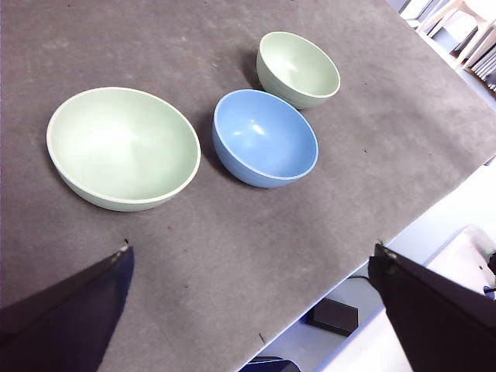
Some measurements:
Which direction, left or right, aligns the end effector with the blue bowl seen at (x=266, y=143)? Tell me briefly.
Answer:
Right, that's it.
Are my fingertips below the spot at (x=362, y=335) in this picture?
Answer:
No.
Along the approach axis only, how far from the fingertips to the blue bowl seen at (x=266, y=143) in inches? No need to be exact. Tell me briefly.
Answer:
14 inches ahead.
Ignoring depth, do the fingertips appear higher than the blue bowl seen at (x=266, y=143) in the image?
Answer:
No.
